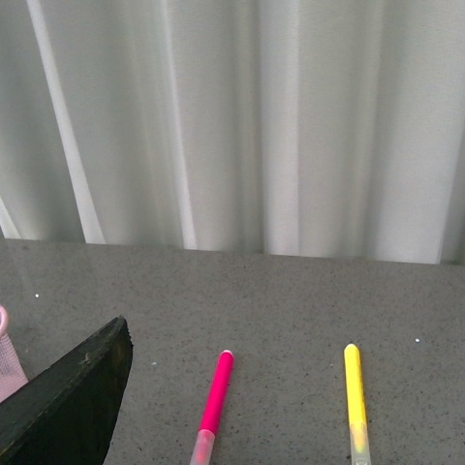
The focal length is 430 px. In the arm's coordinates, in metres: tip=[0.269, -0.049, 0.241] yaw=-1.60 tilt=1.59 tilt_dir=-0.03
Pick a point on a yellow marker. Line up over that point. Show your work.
Yellow marker: at (358, 436)
Going straight down, the gripper lands: below the image
Gap right in the image ≈ 0.068 m
Gap up in the image ≈ 0.188 m
Image right, in the arm's axes = (cos(yaw), sin(yaw)) = (cos(-1.60), sin(-1.60)) = (-0.029, -1.000)
Image up, in the arm's axes = (-sin(yaw), cos(yaw)) = (1.000, -0.029)
Move = gap right · image right + gap up · image up = 0.068 · (-0.029, -1.000) + 0.188 · (1.000, -0.029) = (0.186, -0.073) m
New position = tip + move = (0.269, -0.049) + (0.186, -0.073) = (0.455, -0.122) m
Distance to move = √(0.186² + (-0.073)²) = 0.200 m
Already lined up (within 0.02 m)? 0.200 ≥ 0.02, so no
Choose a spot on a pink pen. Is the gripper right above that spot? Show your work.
Pink pen: at (210, 418)
Going straight down, the gripper lands: below the image
Gap right in the image ≈ -0.073 m
Gap up in the image ≈ 0.204 m
Image right, in the arm's axes = (cos(yaw), sin(yaw)) = (cos(-1.60), sin(-1.60)) = (-0.029, -1.000)
Image up, in the arm's axes = (-sin(yaw), cos(yaw)) = (1.000, -0.029)
Move = gap right · image right + gap up · image up = -0.073 · (-0.029, -1.000) + 0.204 · (1.000, -0.029) = (0.206, 0.067) m
New position = tip + move = (0.269, -0.049) + (0.206, 0.067) = (0.475, 0.018) m
Distance to move = √(0.206² + 0.067²) = 0.217 m
Lined up (within 0.02 m)? 0.217 ≥ 0.02, so no
